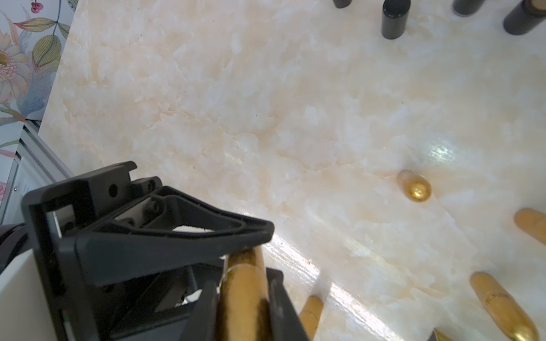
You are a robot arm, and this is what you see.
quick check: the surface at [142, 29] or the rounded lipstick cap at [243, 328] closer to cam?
rounded lipstick cap at [243, 328]
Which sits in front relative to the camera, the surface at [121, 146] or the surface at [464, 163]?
surface at [464, 163]
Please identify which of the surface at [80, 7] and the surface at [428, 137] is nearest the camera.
surface at [428, 137]
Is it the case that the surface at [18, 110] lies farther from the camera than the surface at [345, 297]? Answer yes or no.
Yes
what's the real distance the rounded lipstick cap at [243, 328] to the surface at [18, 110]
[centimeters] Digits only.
64.9
